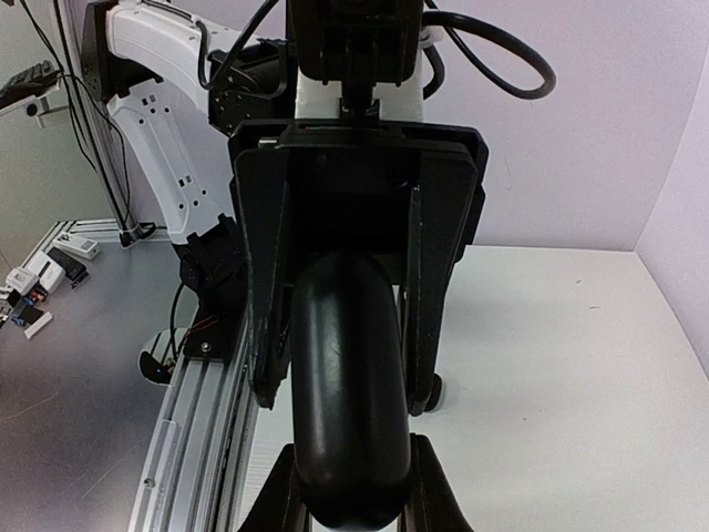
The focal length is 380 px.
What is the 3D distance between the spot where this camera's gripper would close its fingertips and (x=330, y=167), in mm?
93

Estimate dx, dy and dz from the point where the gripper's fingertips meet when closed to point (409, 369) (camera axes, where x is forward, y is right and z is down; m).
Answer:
(0.003, 0.017, -0.025)

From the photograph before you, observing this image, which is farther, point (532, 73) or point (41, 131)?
point (41, 131)

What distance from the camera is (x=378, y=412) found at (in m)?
0.068

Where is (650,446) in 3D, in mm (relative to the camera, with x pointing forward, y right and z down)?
(353, 403, 238)

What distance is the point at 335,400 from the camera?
0.221 feet

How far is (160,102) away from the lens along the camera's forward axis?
36.8cm

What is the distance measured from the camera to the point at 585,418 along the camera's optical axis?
40.1cm

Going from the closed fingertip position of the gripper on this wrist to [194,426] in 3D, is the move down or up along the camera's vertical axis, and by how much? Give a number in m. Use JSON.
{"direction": "down", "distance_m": 0.139}

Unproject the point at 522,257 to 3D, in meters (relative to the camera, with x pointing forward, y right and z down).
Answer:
(0.636, 0.316, -0.016)

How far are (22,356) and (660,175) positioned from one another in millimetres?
1201

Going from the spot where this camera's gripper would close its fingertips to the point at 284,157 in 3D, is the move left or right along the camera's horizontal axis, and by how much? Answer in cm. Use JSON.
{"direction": "left", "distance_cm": 2.0}

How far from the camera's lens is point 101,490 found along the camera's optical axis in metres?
0.333

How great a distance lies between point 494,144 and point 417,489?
58.4cm

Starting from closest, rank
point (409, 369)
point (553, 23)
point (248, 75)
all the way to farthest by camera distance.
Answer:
1. point (409, 369)
2. point (248, 75)
3. point (553, 23)

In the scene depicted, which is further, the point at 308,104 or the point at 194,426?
the point at 194,426

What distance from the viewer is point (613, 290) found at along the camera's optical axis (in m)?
0.569

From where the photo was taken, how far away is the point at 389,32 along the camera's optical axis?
88mm

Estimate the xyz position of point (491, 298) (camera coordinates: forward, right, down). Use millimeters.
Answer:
(567, 226, 50)

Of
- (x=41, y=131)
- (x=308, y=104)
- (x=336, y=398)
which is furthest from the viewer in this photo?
(x=41, y=131)

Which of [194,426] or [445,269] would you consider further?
[194,426]

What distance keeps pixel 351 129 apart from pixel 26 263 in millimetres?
877

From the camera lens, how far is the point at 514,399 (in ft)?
1.426

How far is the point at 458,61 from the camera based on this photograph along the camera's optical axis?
47.3 cm

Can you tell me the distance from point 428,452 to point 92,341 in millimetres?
592

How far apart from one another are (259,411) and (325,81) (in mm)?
417

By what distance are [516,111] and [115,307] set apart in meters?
0.715
